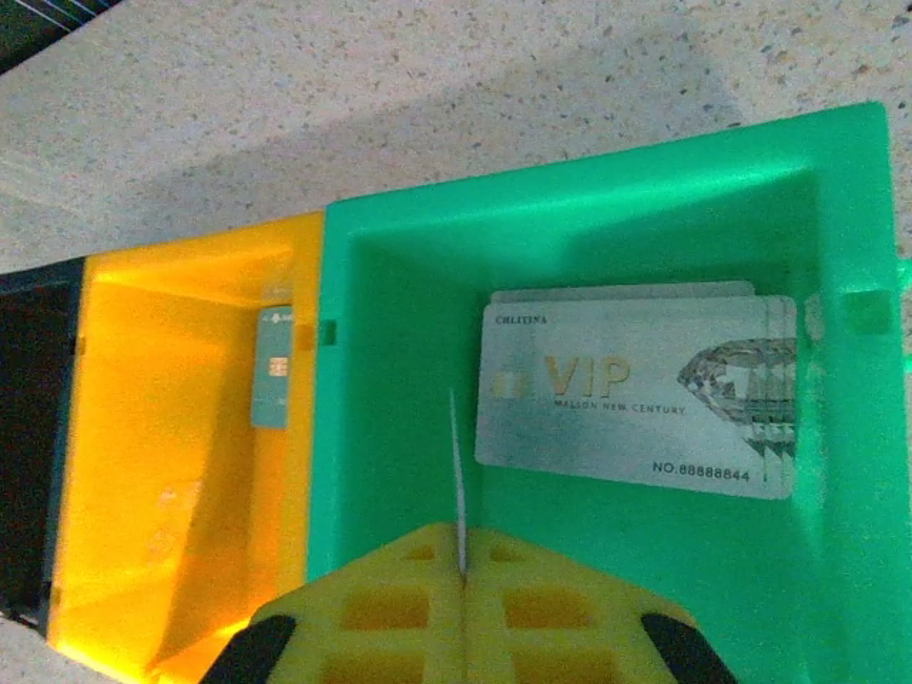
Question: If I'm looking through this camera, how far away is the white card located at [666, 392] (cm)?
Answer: 15.8

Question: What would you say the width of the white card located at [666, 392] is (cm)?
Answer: 5.3

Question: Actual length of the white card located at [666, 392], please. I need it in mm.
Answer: 91

